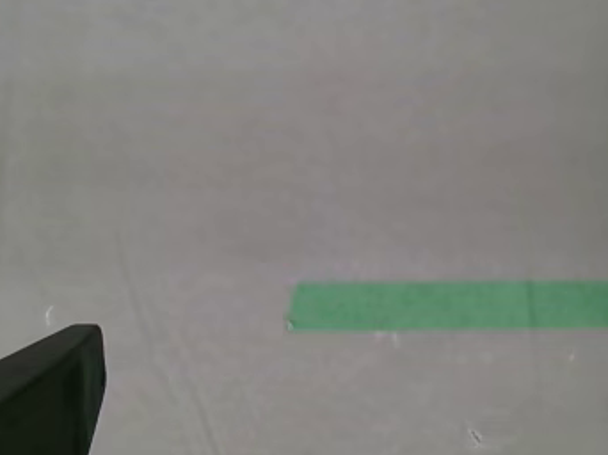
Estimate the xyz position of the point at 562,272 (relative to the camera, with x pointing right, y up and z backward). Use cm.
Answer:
(10.2, -1.8, -27.6)

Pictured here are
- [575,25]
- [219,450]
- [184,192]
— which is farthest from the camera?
[575,25]

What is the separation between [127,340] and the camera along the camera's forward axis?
0.26 m

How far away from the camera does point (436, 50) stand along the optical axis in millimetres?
300

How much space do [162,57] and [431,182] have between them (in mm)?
122

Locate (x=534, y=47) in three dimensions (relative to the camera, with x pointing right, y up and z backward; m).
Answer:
(0.100, 0.078, -0.304)

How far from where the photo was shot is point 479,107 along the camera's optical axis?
0.29m

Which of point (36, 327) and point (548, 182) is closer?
point (36, 327)

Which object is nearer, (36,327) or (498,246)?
(36,327)

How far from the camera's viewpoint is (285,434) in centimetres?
24.9

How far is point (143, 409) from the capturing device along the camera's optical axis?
9.76 inches

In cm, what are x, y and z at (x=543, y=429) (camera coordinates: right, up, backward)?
(8.9, -7.5, -25.7)

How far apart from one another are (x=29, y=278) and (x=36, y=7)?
11.7cm

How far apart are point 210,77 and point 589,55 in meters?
0.16

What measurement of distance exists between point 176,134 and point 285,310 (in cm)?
8.4

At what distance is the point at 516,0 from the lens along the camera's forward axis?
31.0 cm

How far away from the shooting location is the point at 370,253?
27.2cm

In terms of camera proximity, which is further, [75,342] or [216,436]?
[216,436]

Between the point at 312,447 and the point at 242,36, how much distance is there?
16.9 cm

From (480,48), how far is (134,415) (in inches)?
8.11

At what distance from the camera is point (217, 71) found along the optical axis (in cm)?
29.0

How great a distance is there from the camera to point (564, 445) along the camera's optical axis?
0.26 meters

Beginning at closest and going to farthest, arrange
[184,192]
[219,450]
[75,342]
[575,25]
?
[75,342]
[219,450]
[184,192]
[575,25]
